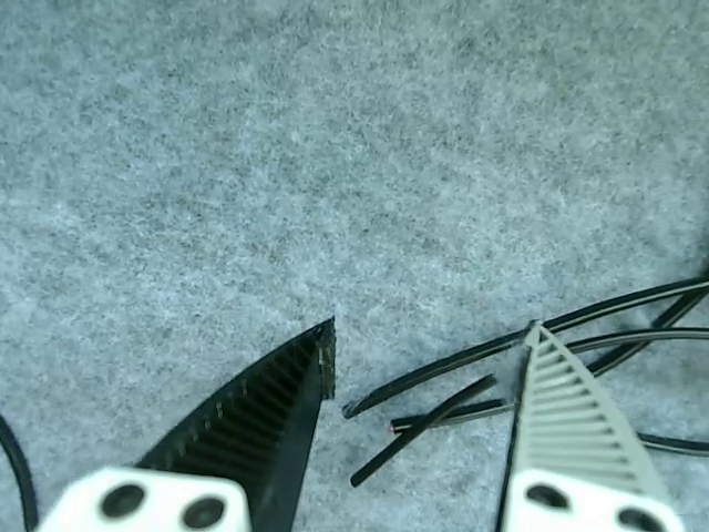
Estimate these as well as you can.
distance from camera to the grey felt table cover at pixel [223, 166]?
146 millimetres.
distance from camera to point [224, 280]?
151 millimetres.
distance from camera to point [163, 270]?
150 millimetres.
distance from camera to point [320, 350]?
118 millimetres.
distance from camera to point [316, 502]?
164 millimetres.
